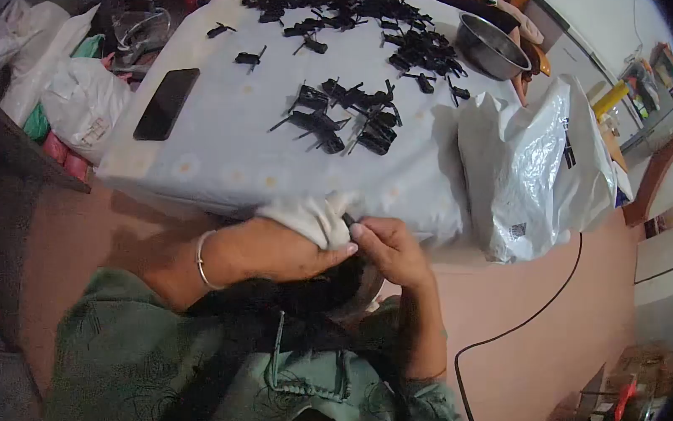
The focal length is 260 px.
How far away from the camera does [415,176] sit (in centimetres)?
37.8

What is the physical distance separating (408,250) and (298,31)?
488 millimetres

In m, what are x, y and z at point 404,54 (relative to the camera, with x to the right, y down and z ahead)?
(0.158, -0.343, 0.482)

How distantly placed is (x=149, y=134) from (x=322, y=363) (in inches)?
16.33

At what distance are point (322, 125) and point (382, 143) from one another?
0.094 meters

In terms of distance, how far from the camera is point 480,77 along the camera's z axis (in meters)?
0.518

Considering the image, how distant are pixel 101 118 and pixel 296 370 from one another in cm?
101.8

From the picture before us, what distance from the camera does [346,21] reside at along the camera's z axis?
1.620 ft

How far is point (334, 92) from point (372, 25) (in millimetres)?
295

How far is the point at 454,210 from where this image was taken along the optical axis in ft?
1.227

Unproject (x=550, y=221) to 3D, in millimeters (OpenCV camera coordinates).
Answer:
(348, 17, 310)

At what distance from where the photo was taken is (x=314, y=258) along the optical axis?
0.247m

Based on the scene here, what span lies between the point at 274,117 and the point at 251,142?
0.059 metres

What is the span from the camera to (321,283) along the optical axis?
2.166 feet

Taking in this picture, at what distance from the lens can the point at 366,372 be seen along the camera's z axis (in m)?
0.261

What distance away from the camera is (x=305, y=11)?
0.490 m

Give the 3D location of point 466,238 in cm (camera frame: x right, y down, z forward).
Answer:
(21.5, 4.5, 38.5)

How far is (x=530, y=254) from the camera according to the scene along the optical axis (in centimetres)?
34.4
